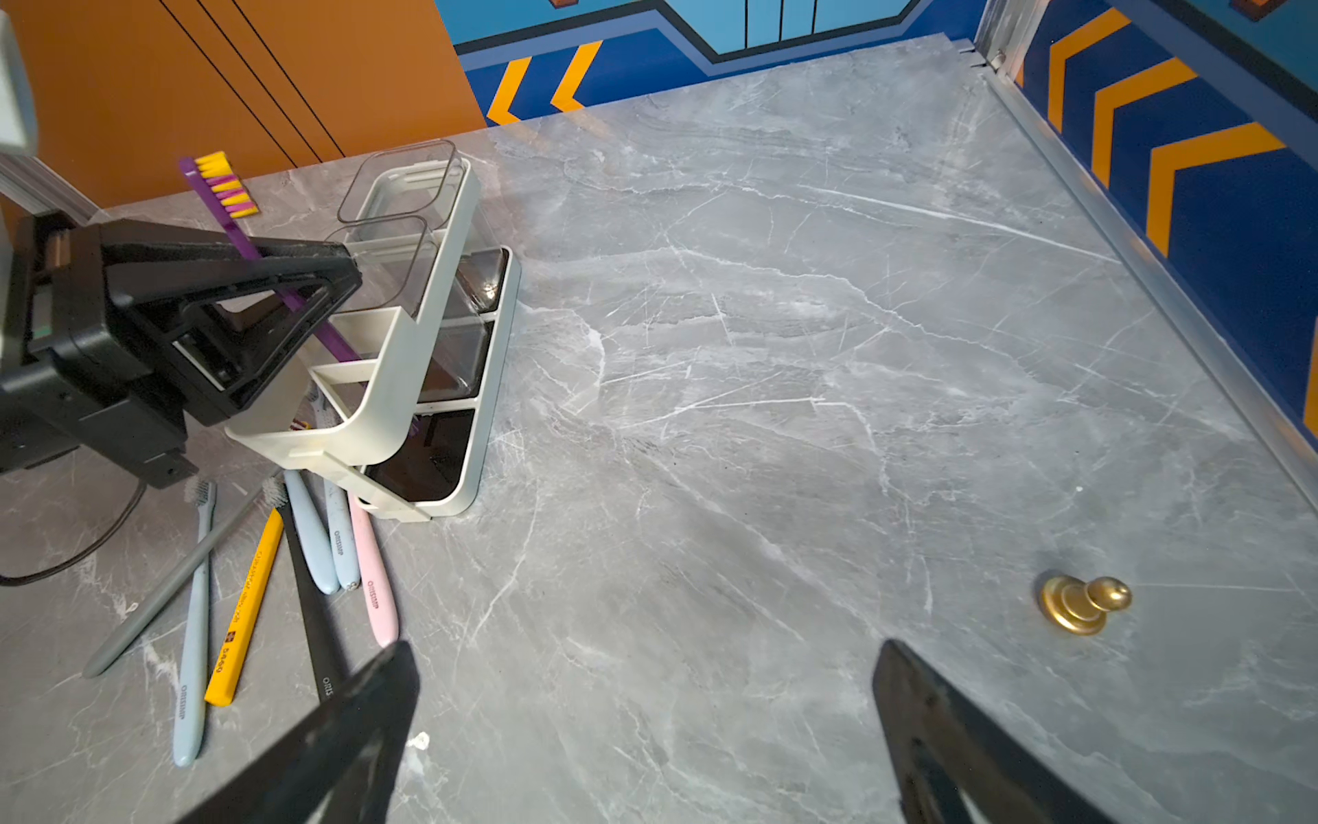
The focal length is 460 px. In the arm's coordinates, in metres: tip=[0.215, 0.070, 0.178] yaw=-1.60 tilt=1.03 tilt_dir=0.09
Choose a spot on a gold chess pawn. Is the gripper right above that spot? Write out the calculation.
Gold chess pawn: at (1083, 603)
Where the gripper would land: (708, 693)
Error right in the picture ~ 0.178 m
Error up in the picture ~ 0.034 m
Picture right, in the arm's axes = (cos(yaw), sin(yaw)) = (cos(-1.60), sin(-1.60)) = (-0.029, -1.000)
Picture up, in the arm's axes = (-sin(yaw), cos(yaw)) = (1.000, -0.029)
Move = error right * picture right + error up * picture up = 0.178 * (-0.029, -1.000) + 0.034 * (1.000, -0.029) = (0.029, -0.179) m
New position = tip + move = (0.215, 0.070) + (0.029, -0.179) = (0.244, -0.109) m
Length of the move = sqrt(0.029**2 + (-0.179)**2) = 0.181 m
Lined up (within 0.02 m)? 0.181 >= 0.02, so no
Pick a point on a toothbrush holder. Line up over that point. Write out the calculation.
Toothbrush holder: at (399, 371)
Where the gripper would land: (708, 693)
Error right in the picture ~ -0.150 m
Error up in the picture ~ 0.136 m
Picture right, in the arm's axes = (cos(yaw), sin(yaw)) = (cos(-1.60), sin(-1.60)) = (-0.029, -1.000)
Picture up, in the arm's axes = (-sin(yaw), cos(yaw)) = (1.000, -0.029)
Move = error right * picture right + error up * picture up = -0.150 * (-0.029, -1.000) + 0.136 * (1.000, -0.029) = (0.140, 0.146) m
New position = tip + move = (0.215, 0.070) + (0.140, 0.146) = (0.355, 0.216) m
Length of the move = sqrt(0.140**2 + 0.146**2) = 0.202 m
Lined up to begin with (within 0.02 m)? 0.202 >= 0.02, so no
